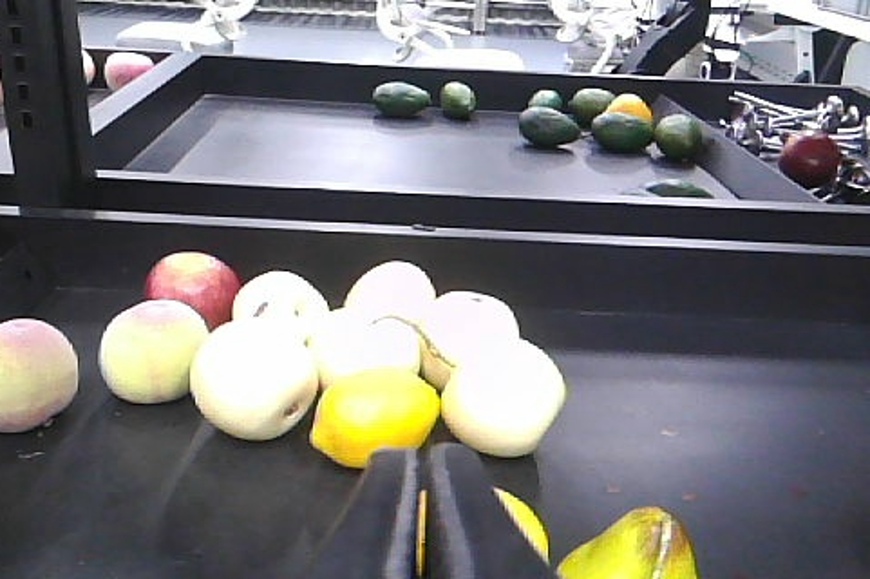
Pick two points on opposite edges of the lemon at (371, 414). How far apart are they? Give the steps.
Real size ≈ 8.8 cm
Edge pixels: (310, 438), (433, 391)
Size in the image = √((433 - 310)² + (438 - 391)²) = 132 px
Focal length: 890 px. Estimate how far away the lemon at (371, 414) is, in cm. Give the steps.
Distance = focal length · real size / size in the image = 890 · 8.8 / 132 = 59.3 cm
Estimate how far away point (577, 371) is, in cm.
73.6
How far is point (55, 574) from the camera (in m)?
0.497
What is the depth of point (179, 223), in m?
0.813
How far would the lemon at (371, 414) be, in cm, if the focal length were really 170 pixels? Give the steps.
Distance = focal length · real size / size in the image = 170 · 8.8 / 132 = 11.3 cm
